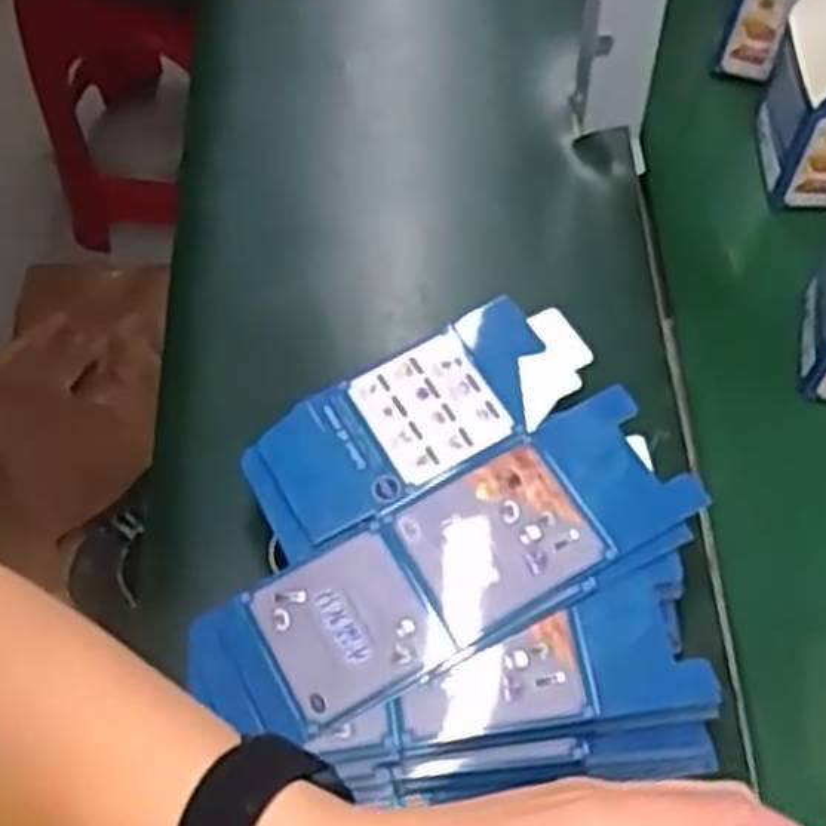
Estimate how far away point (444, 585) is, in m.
0.54
